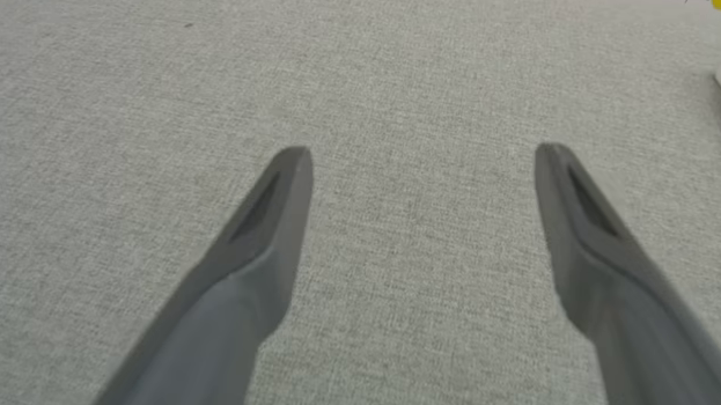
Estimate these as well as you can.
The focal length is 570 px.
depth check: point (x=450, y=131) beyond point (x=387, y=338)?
yes
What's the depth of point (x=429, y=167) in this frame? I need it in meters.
The depth is 0.23 metres.
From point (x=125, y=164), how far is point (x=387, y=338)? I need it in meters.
They're about 0.12 metres apart.
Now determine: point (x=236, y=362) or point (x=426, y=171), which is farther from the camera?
My answer is point (x=426, y=171).
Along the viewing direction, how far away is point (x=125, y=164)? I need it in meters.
0.22 metres or so.
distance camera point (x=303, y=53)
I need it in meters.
It's roughly 0.27 metres from the lens.
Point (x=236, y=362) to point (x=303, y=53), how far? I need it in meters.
They're about 0.22 metres apart.
